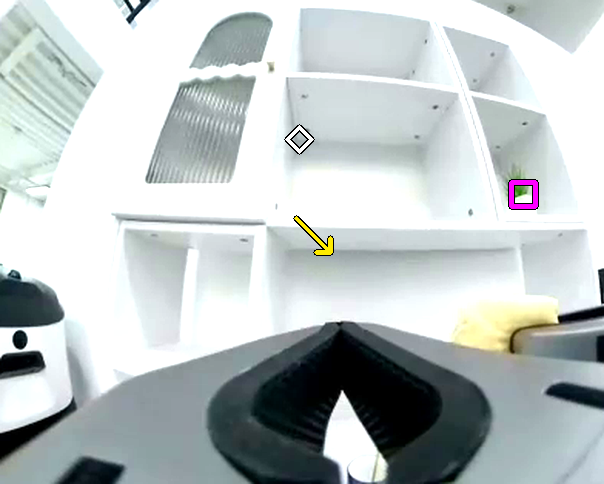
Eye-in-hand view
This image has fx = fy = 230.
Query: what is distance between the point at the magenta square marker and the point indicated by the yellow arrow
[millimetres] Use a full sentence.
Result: The real-world distance between the point at the magenta square marker and the point indicated by the yellow arrow is approximately 480 mm.
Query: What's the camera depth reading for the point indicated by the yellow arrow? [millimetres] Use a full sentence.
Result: The z-distance from the camera to the point indicated by the yellow arrow is 617 mm.
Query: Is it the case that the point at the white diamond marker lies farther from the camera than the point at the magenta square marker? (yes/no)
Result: yes
